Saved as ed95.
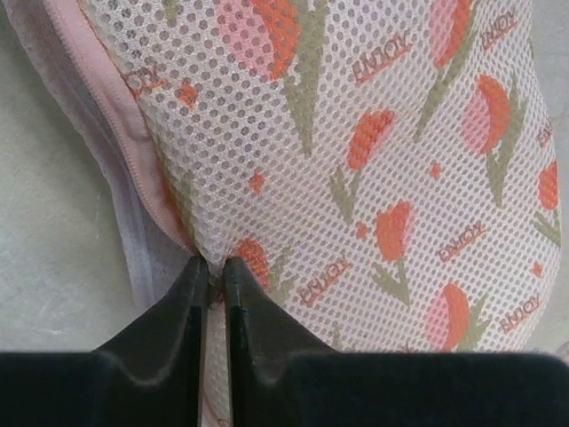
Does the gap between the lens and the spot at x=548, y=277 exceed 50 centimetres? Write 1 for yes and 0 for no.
0
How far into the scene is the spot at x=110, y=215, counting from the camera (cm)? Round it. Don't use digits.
seventeen centimetres
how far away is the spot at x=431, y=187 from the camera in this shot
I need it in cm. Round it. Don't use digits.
nineteen centimetres
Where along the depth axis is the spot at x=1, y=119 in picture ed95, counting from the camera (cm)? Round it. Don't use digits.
fifteen centimetres
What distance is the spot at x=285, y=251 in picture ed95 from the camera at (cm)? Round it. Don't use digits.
sixteen centimetres
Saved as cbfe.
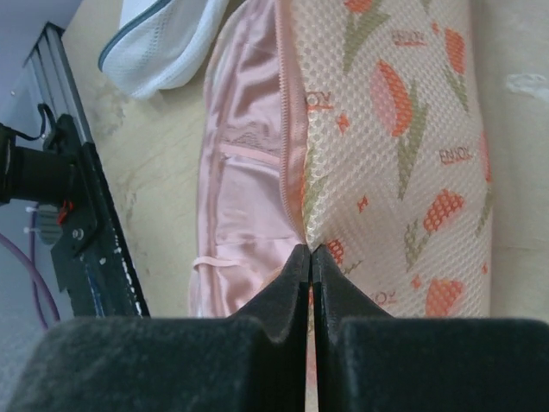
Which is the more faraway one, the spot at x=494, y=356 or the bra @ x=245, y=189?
the bra @ x=245, y=189
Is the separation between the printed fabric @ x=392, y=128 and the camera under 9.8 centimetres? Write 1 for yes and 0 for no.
0
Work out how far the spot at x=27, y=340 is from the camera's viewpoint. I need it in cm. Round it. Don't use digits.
fifty-five centimetres
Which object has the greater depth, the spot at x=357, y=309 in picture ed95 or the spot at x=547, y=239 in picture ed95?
the spot at x=547, y=239 in picture ed95
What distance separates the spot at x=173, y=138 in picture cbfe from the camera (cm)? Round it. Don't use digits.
forty centimetres
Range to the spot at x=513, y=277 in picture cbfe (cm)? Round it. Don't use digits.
nineteen centimetres
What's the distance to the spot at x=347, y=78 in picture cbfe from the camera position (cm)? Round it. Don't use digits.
fourteen centimetres
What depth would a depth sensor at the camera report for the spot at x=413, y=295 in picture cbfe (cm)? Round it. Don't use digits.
sixteen centimetres
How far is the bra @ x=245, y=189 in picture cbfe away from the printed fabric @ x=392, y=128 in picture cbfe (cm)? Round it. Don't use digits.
thirteen centimetres
